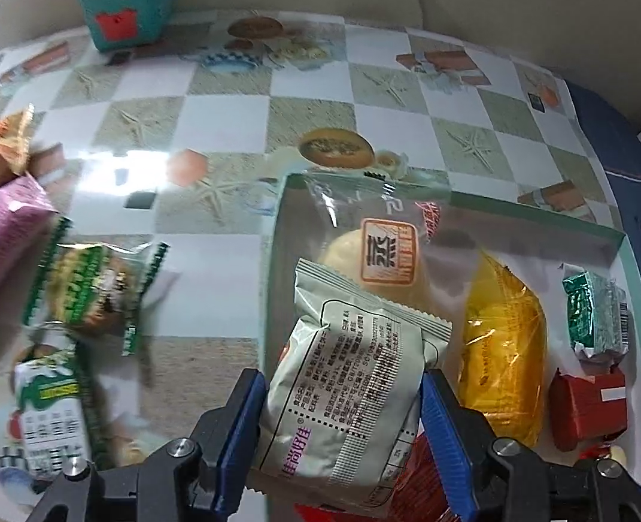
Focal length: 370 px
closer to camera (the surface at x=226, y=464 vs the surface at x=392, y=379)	The surface at x=226, y=464.
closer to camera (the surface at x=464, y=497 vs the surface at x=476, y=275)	The surface at x=464, y=497.
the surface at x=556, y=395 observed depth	7.3 in.
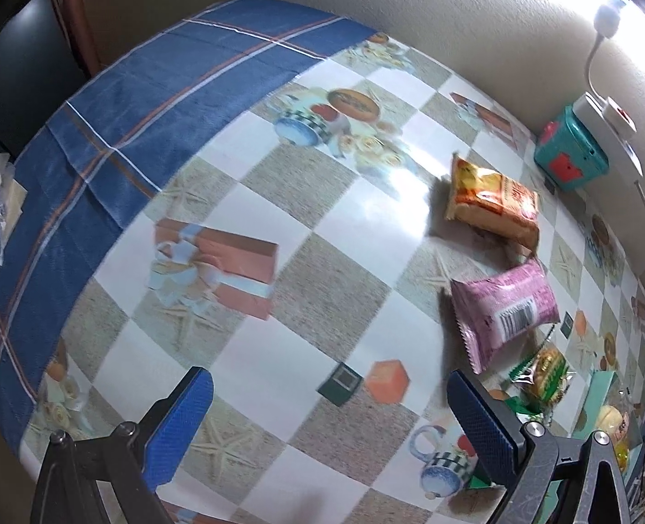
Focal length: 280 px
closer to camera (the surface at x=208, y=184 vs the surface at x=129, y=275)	The surface at x=129, y=275.
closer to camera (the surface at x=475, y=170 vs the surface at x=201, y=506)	The surface at x=201, y=506.
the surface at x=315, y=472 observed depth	5.5 in.
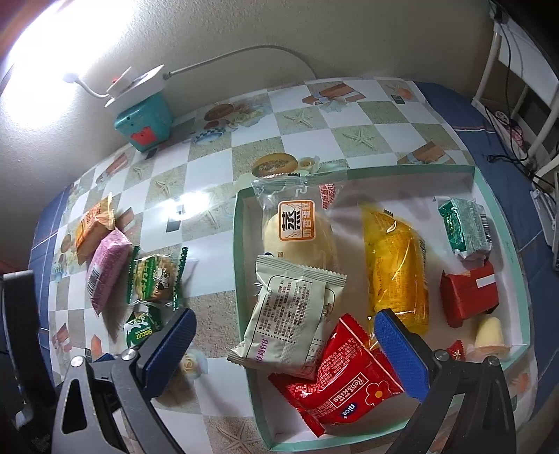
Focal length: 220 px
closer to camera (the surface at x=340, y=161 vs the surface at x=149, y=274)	The surface at x=149, y=274.
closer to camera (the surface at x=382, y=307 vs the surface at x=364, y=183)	The surface at x=382, y=307.
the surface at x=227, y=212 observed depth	8.8 in.
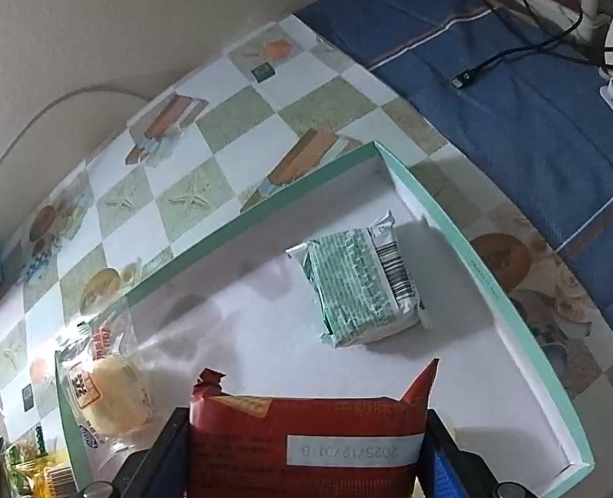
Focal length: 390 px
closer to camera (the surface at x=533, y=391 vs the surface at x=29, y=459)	The surface at x=533, y=391.
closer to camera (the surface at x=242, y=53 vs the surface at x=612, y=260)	The surface at x=612, y=260.
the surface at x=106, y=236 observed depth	13.4 in.
